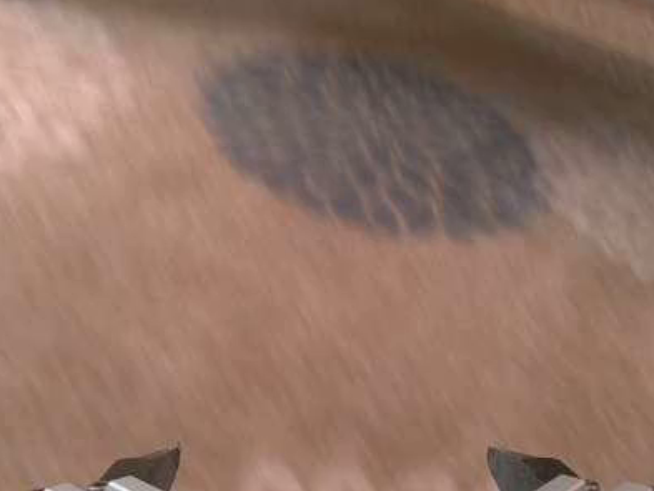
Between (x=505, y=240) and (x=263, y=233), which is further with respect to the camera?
(x=505, y=240)

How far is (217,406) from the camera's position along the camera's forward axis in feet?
1.194

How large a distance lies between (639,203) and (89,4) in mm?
623

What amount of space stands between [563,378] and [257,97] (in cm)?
39.4

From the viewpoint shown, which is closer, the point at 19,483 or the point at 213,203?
the point at 19,483

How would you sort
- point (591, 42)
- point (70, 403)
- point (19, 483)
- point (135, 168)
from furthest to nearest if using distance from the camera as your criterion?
point (591, 42) → point (135, 168) → point (70, 403) → point (19, 483)

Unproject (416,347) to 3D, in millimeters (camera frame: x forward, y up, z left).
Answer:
(440, -69, -60)

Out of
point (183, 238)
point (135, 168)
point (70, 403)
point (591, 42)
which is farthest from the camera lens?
point (591, 42)

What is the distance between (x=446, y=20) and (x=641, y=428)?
0.694m

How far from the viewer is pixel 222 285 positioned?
0.441 meters

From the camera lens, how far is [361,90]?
726mm

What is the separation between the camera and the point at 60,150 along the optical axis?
0.518m

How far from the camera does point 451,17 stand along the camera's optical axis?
0.982 meters

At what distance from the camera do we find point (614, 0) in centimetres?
127.9

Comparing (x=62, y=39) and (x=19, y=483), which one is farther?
(x=62, y=39)

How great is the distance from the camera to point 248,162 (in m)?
0.568

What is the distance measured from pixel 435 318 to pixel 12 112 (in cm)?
38.4

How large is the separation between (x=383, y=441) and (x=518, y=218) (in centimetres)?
29.9

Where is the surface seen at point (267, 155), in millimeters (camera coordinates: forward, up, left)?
(582, 78, 53)

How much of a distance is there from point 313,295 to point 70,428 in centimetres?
18.7

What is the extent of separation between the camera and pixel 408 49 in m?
0.847

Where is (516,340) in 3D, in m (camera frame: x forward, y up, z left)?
(0.468, -0.069, -0.136)

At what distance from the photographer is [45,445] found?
12.60 inches
